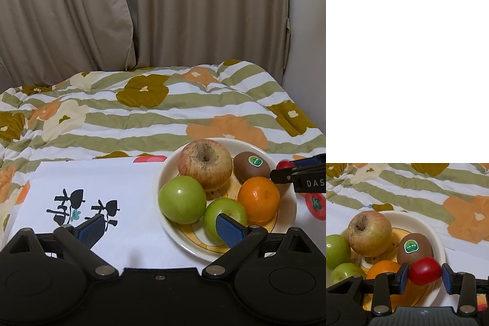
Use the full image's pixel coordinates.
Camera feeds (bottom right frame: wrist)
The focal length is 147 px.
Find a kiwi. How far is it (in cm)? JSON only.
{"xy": [414, 247], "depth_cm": 18.7}
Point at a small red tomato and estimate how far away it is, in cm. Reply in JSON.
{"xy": [424, 271], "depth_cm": 12.9}
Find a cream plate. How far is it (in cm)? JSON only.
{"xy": [437, 241], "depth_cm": 20.1}
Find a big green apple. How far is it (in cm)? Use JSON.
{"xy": [334, 251], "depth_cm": 17.7}
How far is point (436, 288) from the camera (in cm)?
16.3
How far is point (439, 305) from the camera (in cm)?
17.7
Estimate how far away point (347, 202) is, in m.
0.670
